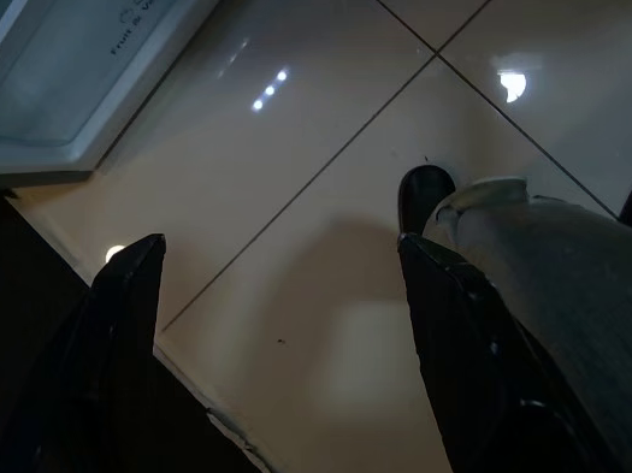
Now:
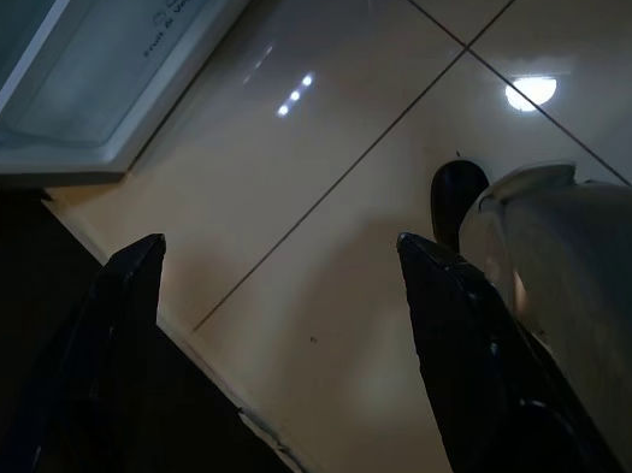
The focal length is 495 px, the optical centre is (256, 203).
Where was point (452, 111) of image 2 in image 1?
[421, 115]
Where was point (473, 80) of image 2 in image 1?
[442, 85]
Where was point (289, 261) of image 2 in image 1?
[259, 262]
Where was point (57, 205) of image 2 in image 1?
[22, 202]
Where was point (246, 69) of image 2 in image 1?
[217, 67]
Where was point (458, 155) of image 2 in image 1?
[426, 160]
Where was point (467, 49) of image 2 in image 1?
[437, 55]
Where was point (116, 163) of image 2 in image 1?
[82, 161]
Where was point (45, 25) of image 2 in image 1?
[3, 24]
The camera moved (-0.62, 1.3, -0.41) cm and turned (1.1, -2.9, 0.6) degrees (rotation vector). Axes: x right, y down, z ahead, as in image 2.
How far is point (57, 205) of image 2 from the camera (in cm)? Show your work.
Same point in image 1: (22, 202)
Lens distortion: small
With the camera's turn undone = (22, 202) rotated by (-1.1, 2.9, -0.6) degrees = (52, 214)
Disparity in y = 214 - 205 = 9 px, too small to triangulate
Depth ~ 70.0 cm
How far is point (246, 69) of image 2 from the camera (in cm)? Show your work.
Same point in image 1: (217, 67)
Lens distortion: small
With the camera's turn undone = (217, 67) rotated by (-1.1, 2.9, -0.6) degrees = (241, 78)
Disparity in y = 78 - 69 = 9 px, too small to triangulate
Depth ~ 62.2 cm
